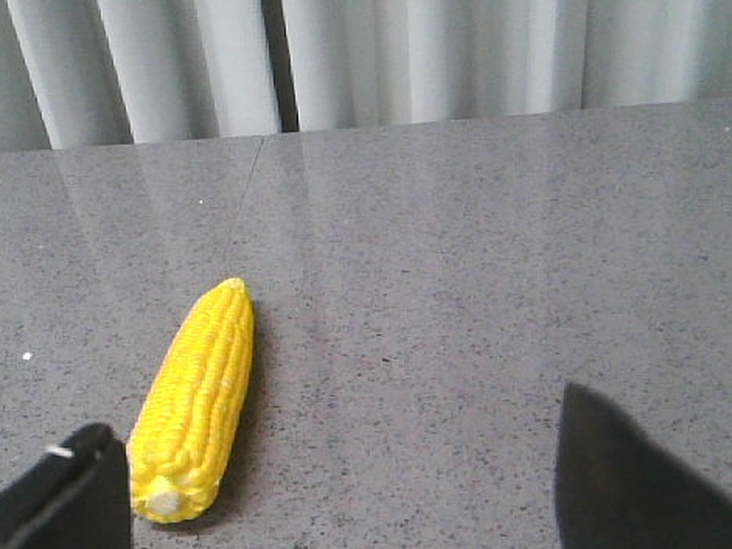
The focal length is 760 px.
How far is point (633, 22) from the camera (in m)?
0.71
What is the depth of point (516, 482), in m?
0.37
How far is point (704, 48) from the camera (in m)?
0.71
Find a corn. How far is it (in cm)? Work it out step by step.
Pixel: (179, 444)
Edge pixels: (152, 386), (239, 412)
Size in the image = sqrt((239 - 152)^2 + (412 - 386)^2) = 91 px
Real size ≈ 4.5 cm
Distance = focal length * real size / size in the image = 760 * 4.5 / 91 = 37.6 cm
